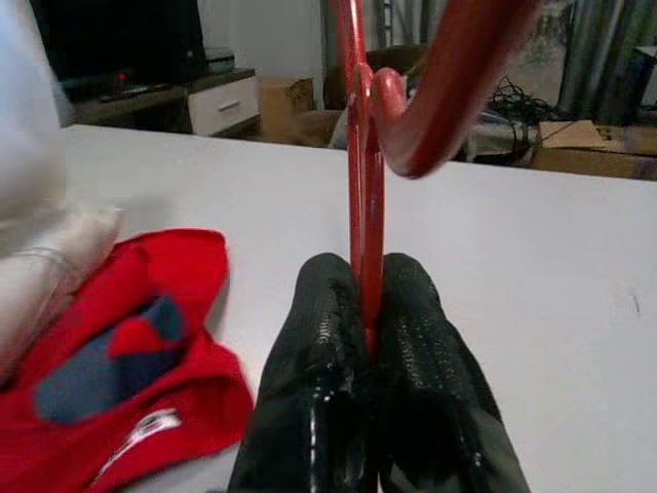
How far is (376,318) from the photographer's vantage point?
0.253ft

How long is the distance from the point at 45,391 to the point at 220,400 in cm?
7.8

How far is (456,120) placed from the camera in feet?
0.19

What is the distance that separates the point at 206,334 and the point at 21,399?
0.11 m

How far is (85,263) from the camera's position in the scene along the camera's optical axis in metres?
0.29

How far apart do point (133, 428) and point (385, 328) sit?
17.5 cm

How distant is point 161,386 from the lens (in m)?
0.20

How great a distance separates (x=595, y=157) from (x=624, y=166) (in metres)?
0.07

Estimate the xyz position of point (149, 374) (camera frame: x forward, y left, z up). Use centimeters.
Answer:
(21.8, 9.3, -7.0)

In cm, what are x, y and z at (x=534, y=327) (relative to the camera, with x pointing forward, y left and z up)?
(28.6, -14.4, -5.9)

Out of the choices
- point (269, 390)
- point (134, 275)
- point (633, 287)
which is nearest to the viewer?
point (269, 390)

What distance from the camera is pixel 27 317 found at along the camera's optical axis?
0.779 ft

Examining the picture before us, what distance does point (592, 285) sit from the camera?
32.5cm

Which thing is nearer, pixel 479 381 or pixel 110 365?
pixel 479 381

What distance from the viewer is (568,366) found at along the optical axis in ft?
0.83

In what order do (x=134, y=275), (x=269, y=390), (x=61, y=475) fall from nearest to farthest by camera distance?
1. (x=269, y=390)
2. (x=61, y=475)
3. (x=134, y=275)

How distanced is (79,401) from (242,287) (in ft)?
0.54

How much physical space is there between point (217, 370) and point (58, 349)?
0.265 feet

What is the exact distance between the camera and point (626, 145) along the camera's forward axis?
113.9 cm

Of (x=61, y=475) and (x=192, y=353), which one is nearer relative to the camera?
(x=61, y=475)

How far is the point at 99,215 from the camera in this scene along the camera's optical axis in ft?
1.01

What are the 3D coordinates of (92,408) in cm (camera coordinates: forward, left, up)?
(19.1, 10.7, -7.6)

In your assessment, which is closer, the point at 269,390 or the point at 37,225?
the point at 269,390
